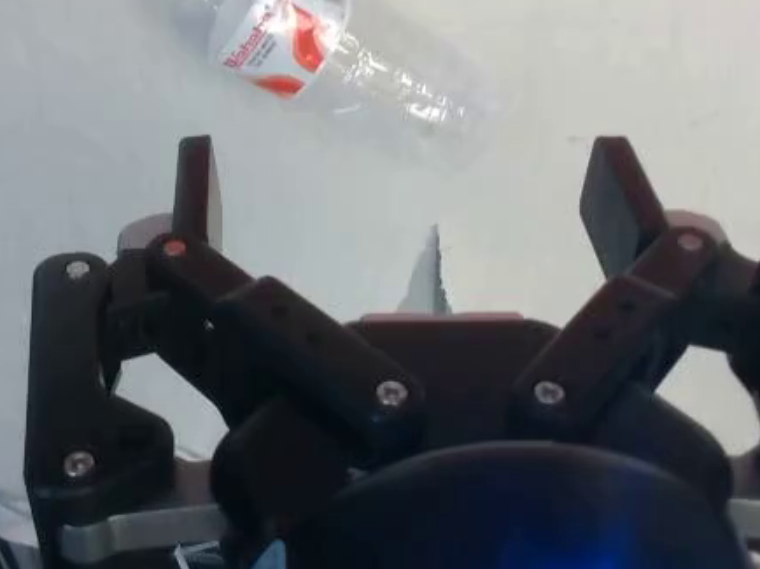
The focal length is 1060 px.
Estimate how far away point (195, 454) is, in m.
0.864
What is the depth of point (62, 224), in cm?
69.8
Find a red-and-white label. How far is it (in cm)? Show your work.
Pixel: (293, 27)
Opposite edges: (252, 5), (331, 49)
Apparent size = sqrt((331 - 252)^2 + (49 - 5)^2) = 90 px
Actual size ≈ 4.5 cm
Distance from the camera = focal length * actual size / apparent size = 1060 * 4.5 / 90 = 53.0 cm
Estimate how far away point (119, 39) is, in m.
0.599
